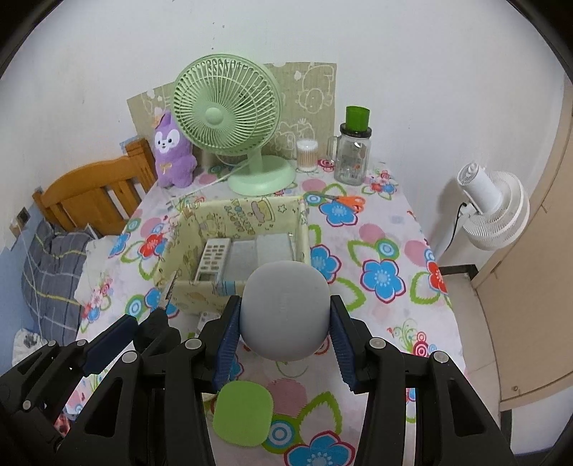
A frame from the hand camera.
Is the separation between point column 450, row 197 and the camera under 50cm? Reply YES or NO.
Answer:
NO
Is the separation between point column 231, row 66 and the camera under 20cm? Reply YES or NO.
Answer:
NO
Is the separation between point column 288, row 173 and the camera under 87cm? Reply YES or NO.
Answer:
YES
Is the separation between point column 408, row 76 and the camera under 80cm? Reply YES or NO.
Answer:
YES
Is the separation between point column 309, row 179 and the camera under 100cm? Reply YES or NO.
Answer:
YES
Is the separation between point column 439, row 295 and the camera under 65cm? Reply YES or NO.
Answer:
YES
Depth estimate for point column 152, row 118, please. Answer in centimetres. Answer in a sentence.
Answer:
Point column 152, row 118 sits about 48.7cm away.
